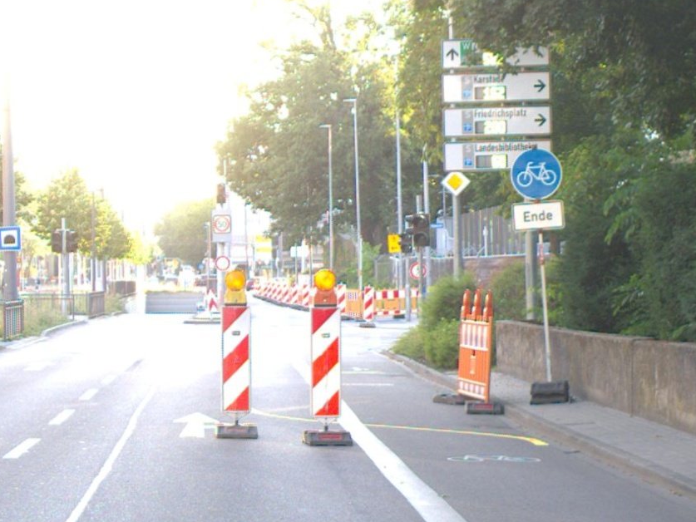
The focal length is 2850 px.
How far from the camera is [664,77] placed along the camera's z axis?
35.4 m

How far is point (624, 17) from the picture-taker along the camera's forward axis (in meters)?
28.6

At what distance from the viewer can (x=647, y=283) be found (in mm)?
40249

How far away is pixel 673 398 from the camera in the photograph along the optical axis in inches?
1114

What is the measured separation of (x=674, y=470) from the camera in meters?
21.8

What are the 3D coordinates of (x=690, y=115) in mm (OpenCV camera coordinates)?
(4244, -1792, 35648)

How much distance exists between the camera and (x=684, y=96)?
3496 centimetres

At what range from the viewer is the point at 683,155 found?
4241 cm

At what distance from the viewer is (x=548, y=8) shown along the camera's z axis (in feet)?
96.8

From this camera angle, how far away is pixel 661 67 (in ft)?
108

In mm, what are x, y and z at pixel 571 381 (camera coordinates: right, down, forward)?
(2887, 1554, 36997)

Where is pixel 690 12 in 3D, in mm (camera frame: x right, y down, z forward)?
(4080, -2946, 34274)
